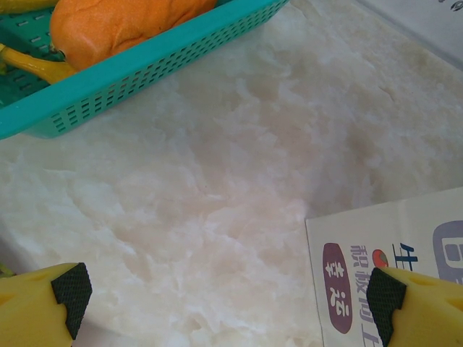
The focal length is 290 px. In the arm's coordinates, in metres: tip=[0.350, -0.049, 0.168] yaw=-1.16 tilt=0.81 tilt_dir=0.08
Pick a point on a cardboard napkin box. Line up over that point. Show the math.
Cardboard napkin box: at (414, 234)
Going straight down, the gripper lands at: (166, 269)
Error right in the image ≈ 0.125 m
Error up in the image ≈ 0.022 m
Image right, in the arm's axes = (cos(yaw), sin(yaw)) = (cos(-1.16), sin(-1.16)) = (0.399, -0.917)
Image up, in the arm's axes = (-sin(yaw), cos(yaw)) = (0.917, 0.399)
Move = error right × image right + error up × image up = 0.125 × (0.399, -0.917) + 0.022 × (0.917, 0.399) = (0.070, -0.106) m
New position = tip + move = (0.350, -0.049) + (0.070, -0.106) = (0.420, -0.155) m
Distance to move = √(0.070² + (-0.106)²) = 0.127 m
Lined up before moving (within 0.02 m)? 0.127 ≥ 0.02, so no
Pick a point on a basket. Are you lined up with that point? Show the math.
Basket: at (37, 108)
Going straight down, the gripper lands at: (166, 269)
Error right in the image ≈ -0.081 m
Error up in the image ≈ 0.076 m
Image right, in the arm's axes = (cos(yaw), sin(yaw)) = (cos(-1.16), sin(-1.16)) = (0.399, -0.917)
Image up, in the arm's axes = (-sin(yaw), cos(yaw)) = (0.917, 0.399)
Move = error right × image right + error up × image up = -0.081 × (0.399, -0.917) + 0.076 × (0.917, 0.399) = (0.037, 0.105) m
New position = tip + move = (0.350, -0.049) + (0.037, 0.105) = (0.387, 0.056) m
Distance to move = √(0.037² + 0.105²) = 0.111 m
Lined up (within 0.02 m)? 0.111 ≥ 0.02, so no
